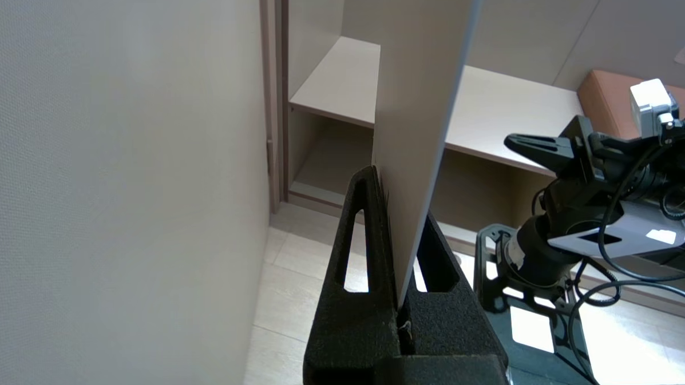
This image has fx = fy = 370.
point column 300, row 260 distance from viewpoint = 110.3 cm
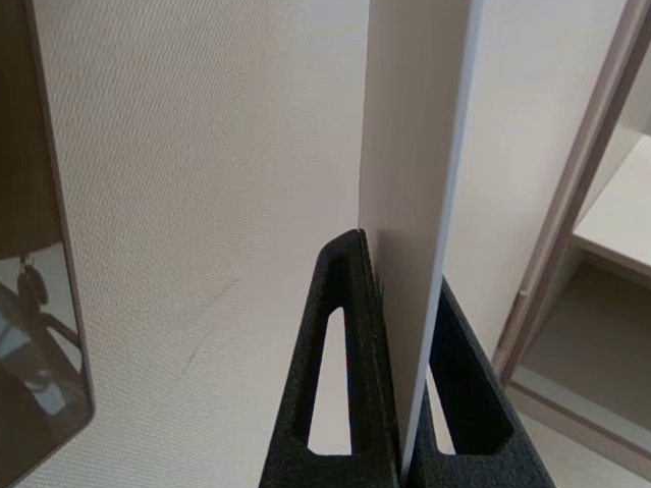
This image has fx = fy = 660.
point column 206, row 182 distance from viewpoint = 21.4 cm
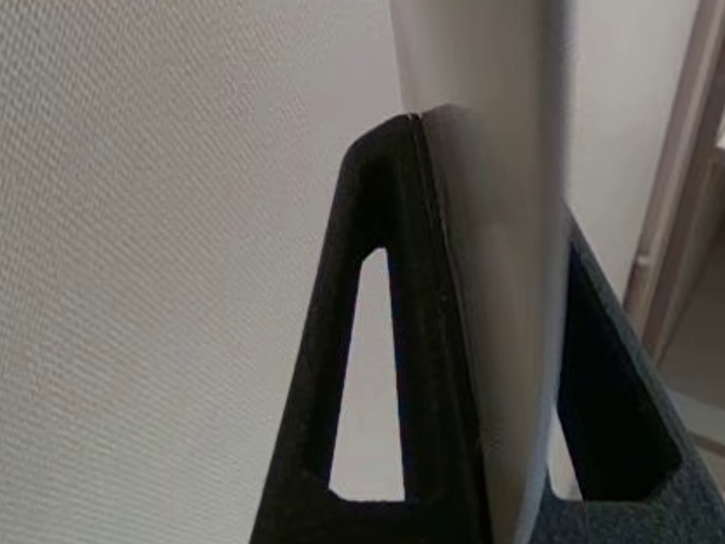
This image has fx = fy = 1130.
point column 717, row 129 distance from viewpoint = 94.8 cm
